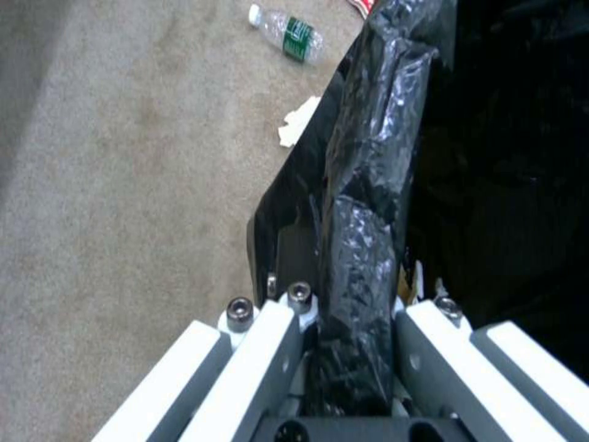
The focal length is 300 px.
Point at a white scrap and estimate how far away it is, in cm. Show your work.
Pixel: (297, 118)
Edge pixels: (282, 145), (308, 98)
Size in pixels = sqrt((308 - 282)^2 + (145 - 98)^2) = 54 px
Actual size ≈ 10.7 cm
Distance = focal length * actual size / size in pixels = 300 * 10.7 / 54 = 59.4 cm
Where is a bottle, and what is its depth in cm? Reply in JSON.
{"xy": [287, 32], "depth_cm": 64.6}
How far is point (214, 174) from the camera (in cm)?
55.7
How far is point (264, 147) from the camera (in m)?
0.599
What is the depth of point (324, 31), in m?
0.742
